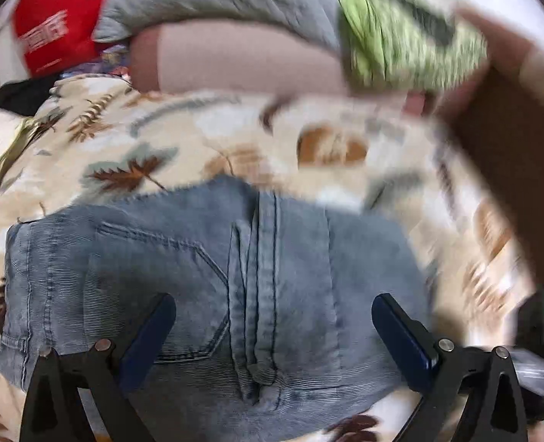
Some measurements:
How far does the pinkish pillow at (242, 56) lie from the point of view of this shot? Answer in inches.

16.4 inches

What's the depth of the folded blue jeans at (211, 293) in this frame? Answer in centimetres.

17.9 centimetres

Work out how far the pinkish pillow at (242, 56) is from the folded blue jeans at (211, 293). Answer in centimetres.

48.0 centimetres

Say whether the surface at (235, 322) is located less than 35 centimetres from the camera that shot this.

yes

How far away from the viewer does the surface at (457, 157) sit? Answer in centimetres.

47.6 centimetres

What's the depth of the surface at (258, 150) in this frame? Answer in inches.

12.8 inches

